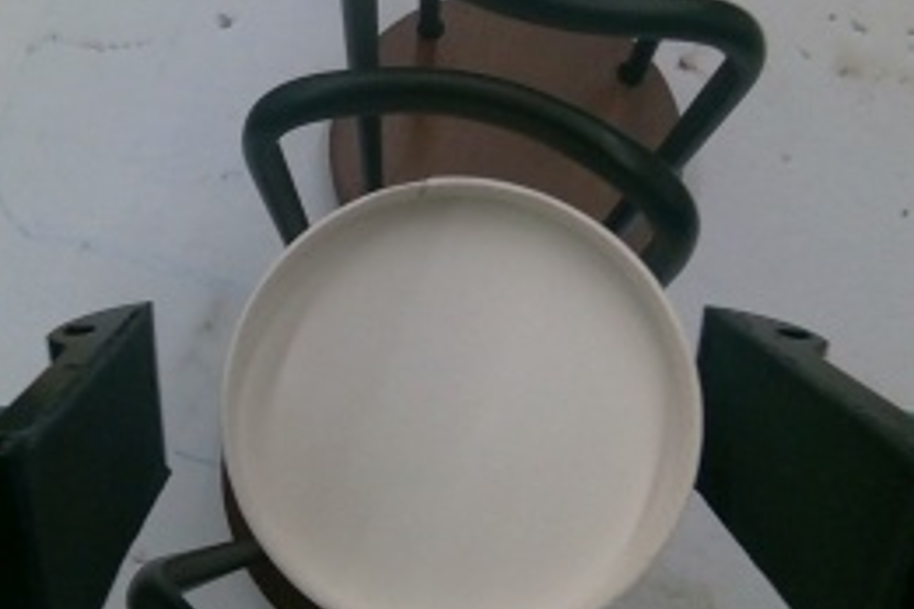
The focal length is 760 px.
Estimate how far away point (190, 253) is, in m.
0.239
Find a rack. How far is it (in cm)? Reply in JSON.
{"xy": [471, 117], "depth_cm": 9.0}
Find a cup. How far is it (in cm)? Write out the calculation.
Pixel: (460, 411)
Opposite edges: (222, 416), (698, 416)
Size in pixels = 698 - 222 = 476 px
True size ≈ 4.6 cm
Distance from the camera = focal length × true size / size in pixels = 760 × 4.6 / 476 = 7.3 cm
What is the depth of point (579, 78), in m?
0.234
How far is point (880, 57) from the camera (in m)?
0.242
